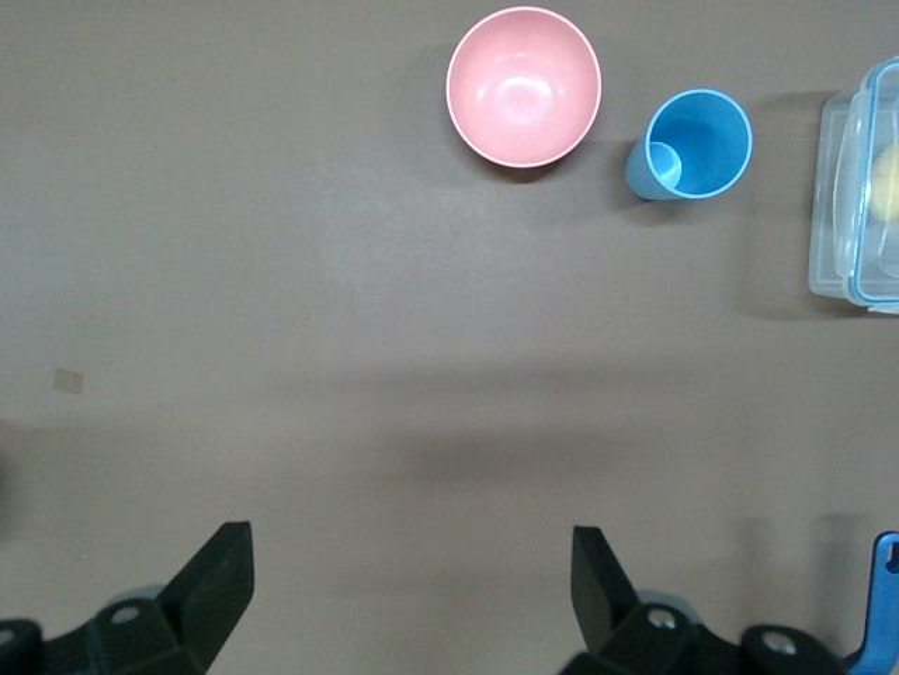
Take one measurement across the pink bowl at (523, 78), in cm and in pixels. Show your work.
Physical size ≈ 13.6 cm
Edge pixels: (447, 87), (600, 87)
Apparent size = 600 - 447 = 153 px
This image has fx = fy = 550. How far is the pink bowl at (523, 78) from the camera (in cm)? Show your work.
Distance from the camera = focal length × physical size / apparent size = 550 × 13.6 / 153 = 48.9 cm
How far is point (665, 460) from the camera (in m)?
0.560
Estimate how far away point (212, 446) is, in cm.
57.1
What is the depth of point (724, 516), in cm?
56.5
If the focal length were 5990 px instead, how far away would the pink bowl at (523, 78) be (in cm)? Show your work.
Distance from the camera = focal length × physical size / apparent size = 5990 × 13.6 / 153 = 532.4 cm
